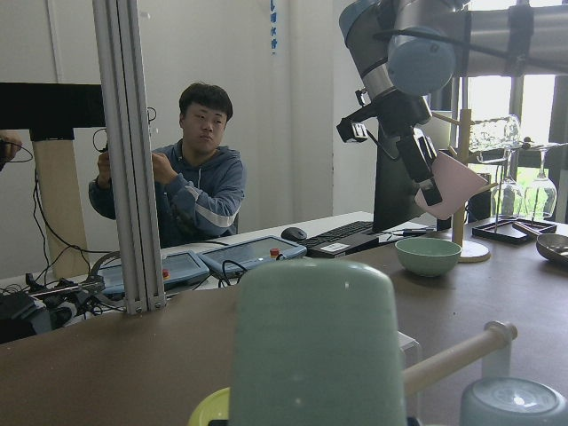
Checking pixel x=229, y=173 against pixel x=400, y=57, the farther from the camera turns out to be pixel x=229, y=173.
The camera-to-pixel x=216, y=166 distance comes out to 157.0 cm.
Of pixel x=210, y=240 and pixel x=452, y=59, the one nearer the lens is pixel x=452, y=59.
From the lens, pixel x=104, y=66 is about 63.6 cm away.
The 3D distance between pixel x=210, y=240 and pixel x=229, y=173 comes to 26.2 cm.
